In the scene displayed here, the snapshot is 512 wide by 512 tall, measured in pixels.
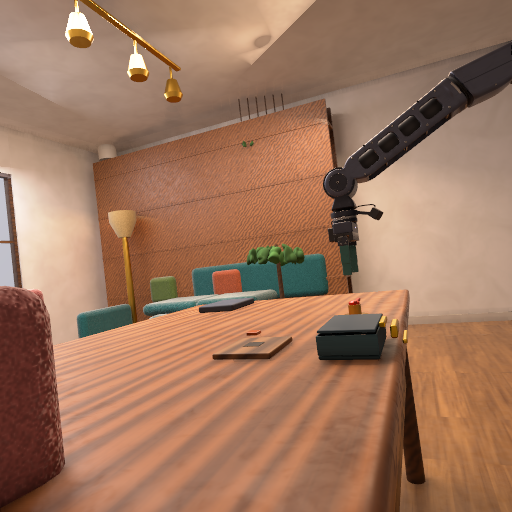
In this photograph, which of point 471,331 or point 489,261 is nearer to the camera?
point 471,331

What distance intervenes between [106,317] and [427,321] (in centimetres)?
385.9

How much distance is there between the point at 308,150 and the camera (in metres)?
4.42

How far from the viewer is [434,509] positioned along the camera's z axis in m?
1.32

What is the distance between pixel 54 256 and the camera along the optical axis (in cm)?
517.1

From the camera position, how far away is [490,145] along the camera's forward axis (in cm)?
416.6

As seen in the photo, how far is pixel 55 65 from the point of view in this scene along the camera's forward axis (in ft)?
11.66

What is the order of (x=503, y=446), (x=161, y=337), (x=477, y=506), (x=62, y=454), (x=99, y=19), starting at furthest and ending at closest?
(x=99, y=19) > (x=503, y=446) > (x=477, y=506) > (x=161, y=337) > (x=62, y=454)

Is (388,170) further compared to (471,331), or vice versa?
(388,170)

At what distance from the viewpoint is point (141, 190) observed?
535.7 centimetres

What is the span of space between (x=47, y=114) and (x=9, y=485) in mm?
5165

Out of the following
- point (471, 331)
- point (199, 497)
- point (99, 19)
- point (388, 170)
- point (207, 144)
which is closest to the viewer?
point (199, 497)

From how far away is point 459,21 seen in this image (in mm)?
3606

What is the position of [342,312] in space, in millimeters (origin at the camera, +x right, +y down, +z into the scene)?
(258, 169, 1127)

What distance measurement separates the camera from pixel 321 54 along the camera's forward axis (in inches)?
153.83

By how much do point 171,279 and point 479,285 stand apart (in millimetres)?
3761

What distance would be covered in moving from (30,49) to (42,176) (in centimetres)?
221.3

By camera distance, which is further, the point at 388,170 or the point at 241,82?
the point at 388,170

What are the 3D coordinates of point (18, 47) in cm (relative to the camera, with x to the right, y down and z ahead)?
(-203.1, -178.3, 323.0)

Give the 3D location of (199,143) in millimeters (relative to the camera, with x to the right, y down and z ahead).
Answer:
(-744, -1482, 4975)

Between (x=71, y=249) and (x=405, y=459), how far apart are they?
5.19 m

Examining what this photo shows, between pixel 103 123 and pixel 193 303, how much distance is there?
9.196 feet

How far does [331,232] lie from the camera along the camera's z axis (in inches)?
39.00
